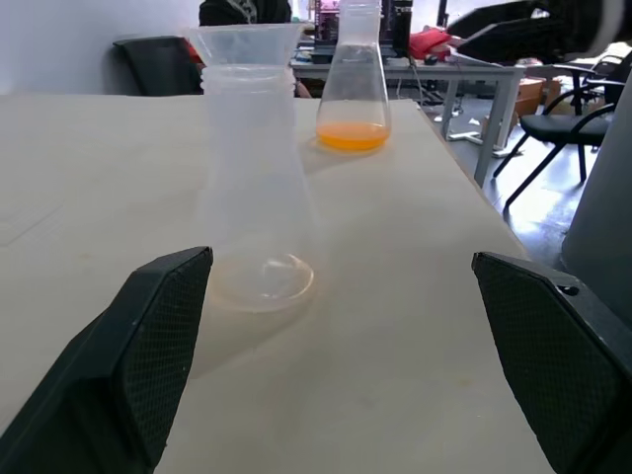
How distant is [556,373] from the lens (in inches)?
2.72

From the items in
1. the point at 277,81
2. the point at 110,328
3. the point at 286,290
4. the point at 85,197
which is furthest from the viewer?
the point at 85,197

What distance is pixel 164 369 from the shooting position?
0.07 metres

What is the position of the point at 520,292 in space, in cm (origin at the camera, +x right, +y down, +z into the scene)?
(4.4, 1.2, 8.1)

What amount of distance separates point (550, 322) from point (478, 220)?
277 mm

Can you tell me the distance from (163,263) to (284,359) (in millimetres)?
122

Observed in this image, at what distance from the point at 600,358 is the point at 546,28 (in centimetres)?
30.0

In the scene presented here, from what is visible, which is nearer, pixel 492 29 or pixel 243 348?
pixel 243 348

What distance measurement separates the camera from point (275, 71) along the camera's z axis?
0.17 meters

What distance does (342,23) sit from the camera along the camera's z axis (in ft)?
1.28

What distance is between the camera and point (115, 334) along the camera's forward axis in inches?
2.40

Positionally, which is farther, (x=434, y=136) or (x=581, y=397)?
(x=434, y=136)

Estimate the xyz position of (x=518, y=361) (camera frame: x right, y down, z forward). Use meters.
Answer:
(0.044, 0.027, 0.082)

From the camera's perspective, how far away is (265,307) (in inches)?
8.80

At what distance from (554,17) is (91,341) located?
0.34m

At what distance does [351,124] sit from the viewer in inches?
17.79

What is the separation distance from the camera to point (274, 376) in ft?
0.60
